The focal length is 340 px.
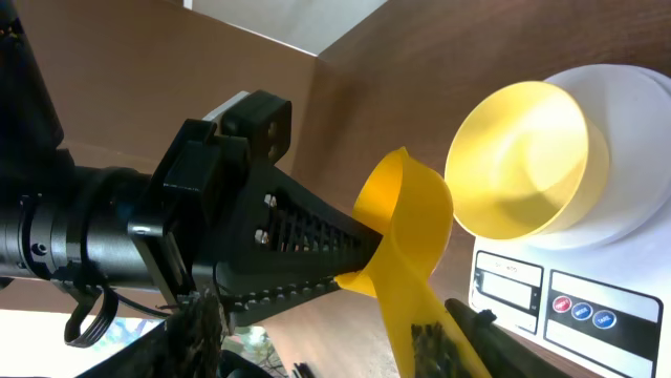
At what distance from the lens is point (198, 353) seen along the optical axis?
81mm

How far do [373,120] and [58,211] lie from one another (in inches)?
21.04

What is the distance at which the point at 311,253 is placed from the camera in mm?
154

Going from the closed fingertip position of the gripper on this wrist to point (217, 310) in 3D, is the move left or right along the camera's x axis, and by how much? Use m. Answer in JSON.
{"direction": "left", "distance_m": 0.032}

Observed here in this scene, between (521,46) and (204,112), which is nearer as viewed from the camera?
(521,46)

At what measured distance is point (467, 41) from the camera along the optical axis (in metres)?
0.44

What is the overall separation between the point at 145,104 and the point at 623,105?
0.93 meters

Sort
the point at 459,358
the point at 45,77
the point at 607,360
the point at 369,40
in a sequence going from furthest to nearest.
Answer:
the point at 45,77, the point at 369,40, the point at 607,360, the point at 459,358

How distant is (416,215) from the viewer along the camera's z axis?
0.506 feet

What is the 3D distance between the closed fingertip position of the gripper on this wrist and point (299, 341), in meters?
0.69

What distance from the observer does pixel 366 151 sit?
62.3cm

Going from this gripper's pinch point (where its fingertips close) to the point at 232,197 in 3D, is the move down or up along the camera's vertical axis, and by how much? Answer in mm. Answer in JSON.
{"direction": "up", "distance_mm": 31}

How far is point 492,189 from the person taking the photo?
0.996 ft

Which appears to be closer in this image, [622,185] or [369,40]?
[622,185]

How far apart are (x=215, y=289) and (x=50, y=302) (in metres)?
0.91

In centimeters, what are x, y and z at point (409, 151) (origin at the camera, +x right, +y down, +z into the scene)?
(11.4, -5.5, 50.5)

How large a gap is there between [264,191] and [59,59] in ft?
3.02

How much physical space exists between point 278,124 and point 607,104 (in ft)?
0.75

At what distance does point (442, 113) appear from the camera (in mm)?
454

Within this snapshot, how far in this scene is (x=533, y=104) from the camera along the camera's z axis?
0.854 ft

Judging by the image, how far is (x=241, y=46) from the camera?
92.8cm

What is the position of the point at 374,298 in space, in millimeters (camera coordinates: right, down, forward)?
(63, 164, 507)

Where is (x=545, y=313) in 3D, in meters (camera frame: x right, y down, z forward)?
(0.168, 0.098, 0.266)

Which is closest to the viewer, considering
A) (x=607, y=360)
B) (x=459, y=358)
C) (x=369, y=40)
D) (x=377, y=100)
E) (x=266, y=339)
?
(x=459, y=358)

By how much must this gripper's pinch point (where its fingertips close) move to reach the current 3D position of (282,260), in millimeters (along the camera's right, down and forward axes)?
(-21, -4, 49)

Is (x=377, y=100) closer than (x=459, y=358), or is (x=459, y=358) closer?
(x=459, y=358)

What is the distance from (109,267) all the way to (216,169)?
62 mm
